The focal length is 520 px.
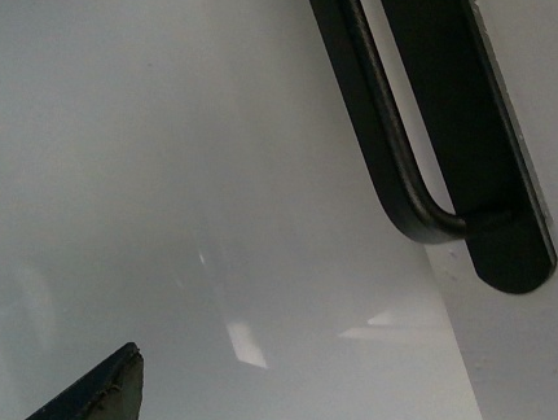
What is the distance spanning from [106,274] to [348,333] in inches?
5.43

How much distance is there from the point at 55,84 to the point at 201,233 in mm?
101

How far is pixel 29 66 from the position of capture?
0.261m

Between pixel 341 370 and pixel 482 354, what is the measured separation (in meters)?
0.137

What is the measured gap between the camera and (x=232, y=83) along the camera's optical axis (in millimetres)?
298

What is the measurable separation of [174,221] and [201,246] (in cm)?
1.9

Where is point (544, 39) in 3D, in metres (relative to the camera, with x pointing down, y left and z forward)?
(-0.041, -0.064, 0.122)

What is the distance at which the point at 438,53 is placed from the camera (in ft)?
0.475

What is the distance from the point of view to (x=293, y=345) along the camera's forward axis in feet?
0.930

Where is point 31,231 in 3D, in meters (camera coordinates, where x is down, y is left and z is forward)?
(0.010, 0.115, 0.247)

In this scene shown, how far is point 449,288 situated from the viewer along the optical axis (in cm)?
17.1

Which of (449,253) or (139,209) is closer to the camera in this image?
(449,253)

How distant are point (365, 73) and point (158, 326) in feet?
0.592

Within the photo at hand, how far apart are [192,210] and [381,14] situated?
153mm

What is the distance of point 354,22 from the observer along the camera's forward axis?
12.9cm

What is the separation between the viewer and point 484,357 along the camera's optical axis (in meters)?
0.165

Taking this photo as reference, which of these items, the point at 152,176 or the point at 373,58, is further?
the point at 152,176

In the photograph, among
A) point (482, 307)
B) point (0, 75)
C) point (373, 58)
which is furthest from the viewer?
point (0, 75)

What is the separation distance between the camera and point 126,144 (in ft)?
0.887

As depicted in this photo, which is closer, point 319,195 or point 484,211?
point 484,211

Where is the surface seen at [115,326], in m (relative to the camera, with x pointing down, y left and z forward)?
(0.057, 0.079, 0.253)

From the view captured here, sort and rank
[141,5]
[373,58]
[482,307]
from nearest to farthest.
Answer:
1. [373,58]
2. [482,307]
3. [141,5]

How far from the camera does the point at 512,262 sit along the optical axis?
0.467 ft
